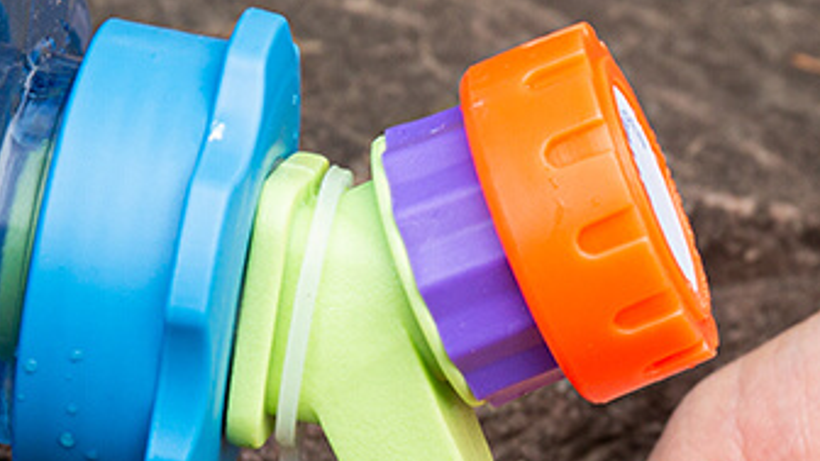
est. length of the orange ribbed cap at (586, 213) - 53 millimetres
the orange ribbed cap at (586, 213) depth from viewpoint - 455 millimetres
